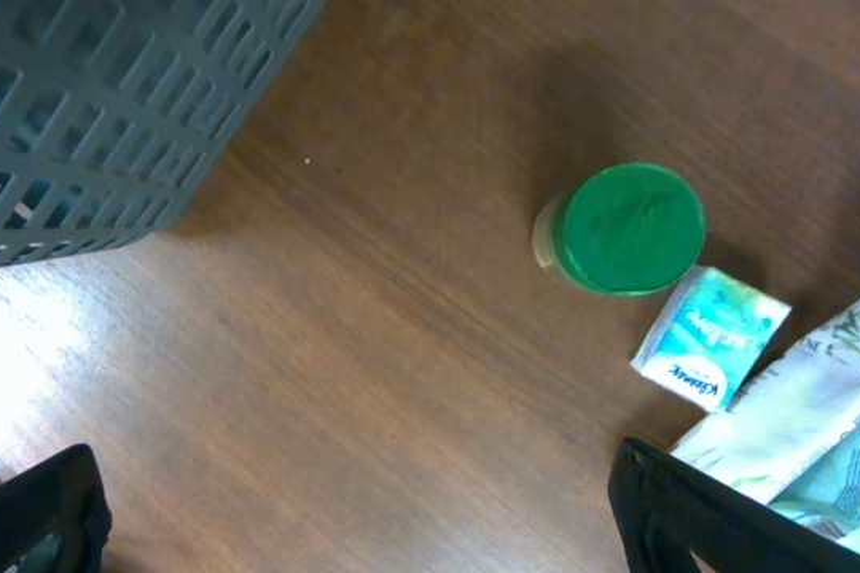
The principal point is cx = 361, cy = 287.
**Question:** Express the mint pouch's location in a fingertip-centered frame whose axes match the camera (x forward, y left, z up). Units: centimeters.
**Answer:** 20.1, -20.9, 1.7

